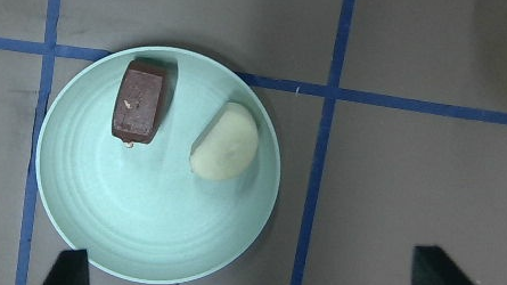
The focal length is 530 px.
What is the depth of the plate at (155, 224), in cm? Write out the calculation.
Physical size ~ 19.8 cm
Opposite edges: (37, 165), (279, 165)
Size in pixels = 279 - 37 = 242 px
Depth = focal length * physical size / size in pixels = 530 * 19.8 / 242 = 43.4 cm
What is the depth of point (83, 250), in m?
0.144
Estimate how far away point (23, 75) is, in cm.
44.8
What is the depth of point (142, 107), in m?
0.404
